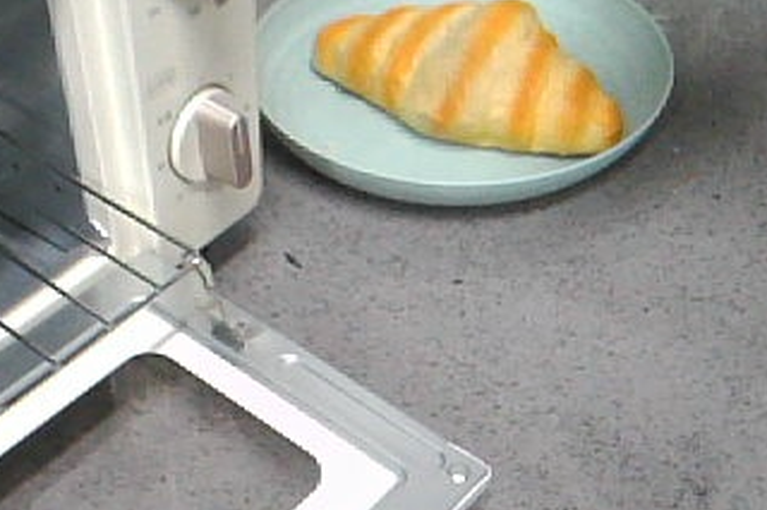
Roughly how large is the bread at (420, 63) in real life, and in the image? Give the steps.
Real span ≈ 14.1 cm
Opposite edges: (315, 52), (600, 84)
Apparent span = √((600 - 315)² + (84 - 52)²) = 287 px
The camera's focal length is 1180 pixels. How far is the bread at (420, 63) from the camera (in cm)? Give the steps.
Depth = focal length · real span / apparent span = 1180 · 14.1 / 287 = 58.0 cm
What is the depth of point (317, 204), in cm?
53.2
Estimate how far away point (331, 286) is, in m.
0.496
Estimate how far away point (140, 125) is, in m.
0.408
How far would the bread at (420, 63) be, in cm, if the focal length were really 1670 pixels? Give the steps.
Depth = focal length · real span / apparent span = 1670 · 14.1 / 287 = 82.0 cm
